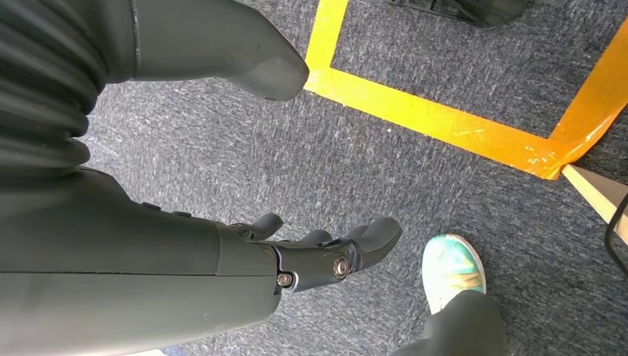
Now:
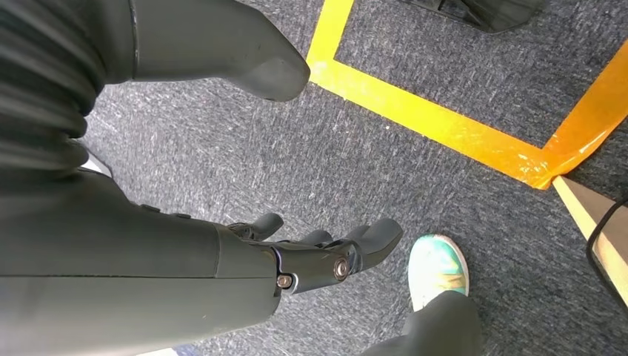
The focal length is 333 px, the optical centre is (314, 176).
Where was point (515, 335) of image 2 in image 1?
[539, 332]
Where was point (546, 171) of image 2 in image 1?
[554, 161]
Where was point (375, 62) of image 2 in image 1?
[372, 66]
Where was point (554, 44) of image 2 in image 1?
[550, 34]
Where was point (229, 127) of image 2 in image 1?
[231, 143]
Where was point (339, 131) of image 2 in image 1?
[341, 138]
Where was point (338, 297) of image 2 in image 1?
[353, 307]
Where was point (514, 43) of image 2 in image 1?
[509, 36]
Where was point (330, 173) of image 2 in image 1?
[335, 181]
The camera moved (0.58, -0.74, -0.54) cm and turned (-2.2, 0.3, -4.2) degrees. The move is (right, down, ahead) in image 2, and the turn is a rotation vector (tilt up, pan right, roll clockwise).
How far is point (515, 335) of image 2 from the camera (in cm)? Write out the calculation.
In image 1: (539, 332)
Lens distortion: small
With the camera's turn undone = (539, 332) rotated by (2.2, -0.3, 4.2) degrees = (521, 332)
Parallax in x = 521 - 515 = 6 px, too small to triangulate
Estimated depth ≈ 50.9 cm
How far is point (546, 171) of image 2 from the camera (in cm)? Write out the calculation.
In image 1: (554, 161)
Lens distortion: small
With the camera's turn undone = (554, 161) rotated by (2.2, -0.3, 4.2) degrees = (553, 166)
Parallax in x = 553 - 546 = 7 px, too small to triangulate
Estimated depth ≈ 45.6 cm
